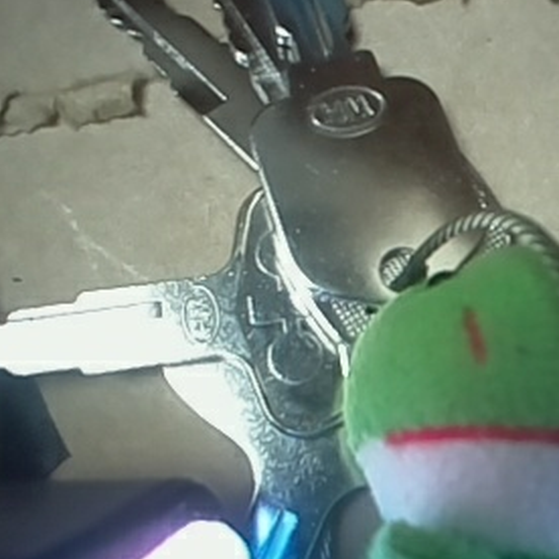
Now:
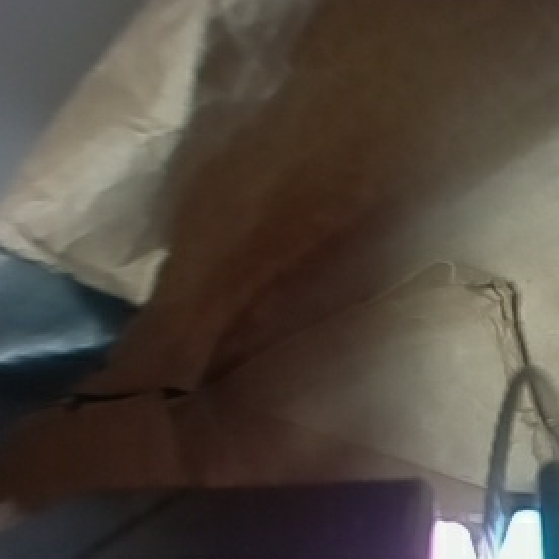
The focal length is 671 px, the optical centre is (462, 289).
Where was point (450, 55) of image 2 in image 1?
out of view
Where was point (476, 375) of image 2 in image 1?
out of view
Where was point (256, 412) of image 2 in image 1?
out of view
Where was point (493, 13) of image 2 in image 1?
out of view
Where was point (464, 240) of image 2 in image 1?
out of view
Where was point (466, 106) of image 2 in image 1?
out of view
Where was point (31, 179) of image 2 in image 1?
out of view
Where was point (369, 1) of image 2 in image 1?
out of view
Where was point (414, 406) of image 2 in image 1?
out of view
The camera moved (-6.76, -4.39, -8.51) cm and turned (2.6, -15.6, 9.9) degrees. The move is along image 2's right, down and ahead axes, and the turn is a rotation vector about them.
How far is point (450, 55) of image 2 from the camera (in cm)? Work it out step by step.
Same point in image 1: out of view, so can't triangulate
Depth ≈ 16.6 cm
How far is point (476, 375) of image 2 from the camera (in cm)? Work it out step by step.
Same point in image 1: out of view, so can't triangulate
Depth ≈ 18.2 cm
